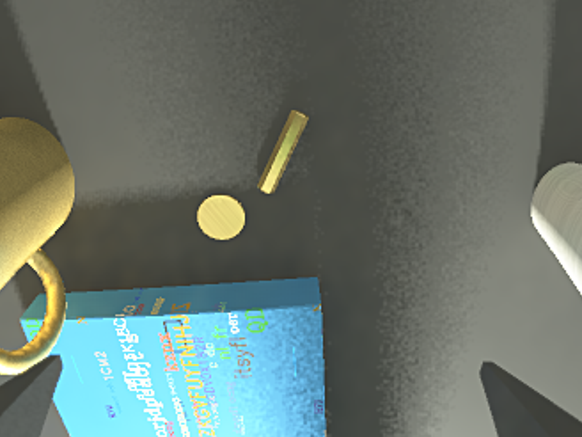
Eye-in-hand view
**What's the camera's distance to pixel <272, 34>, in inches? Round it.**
Roughly 8 inches.

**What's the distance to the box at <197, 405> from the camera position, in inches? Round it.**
Approximately 10 inches.

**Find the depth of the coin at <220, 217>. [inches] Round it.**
About 9 inches.

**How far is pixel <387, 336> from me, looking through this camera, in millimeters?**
About 270 millimeters from the camera.

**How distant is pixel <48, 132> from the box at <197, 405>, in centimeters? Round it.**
Around 17 centimeters, point to point.

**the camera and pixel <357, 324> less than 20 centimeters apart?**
no

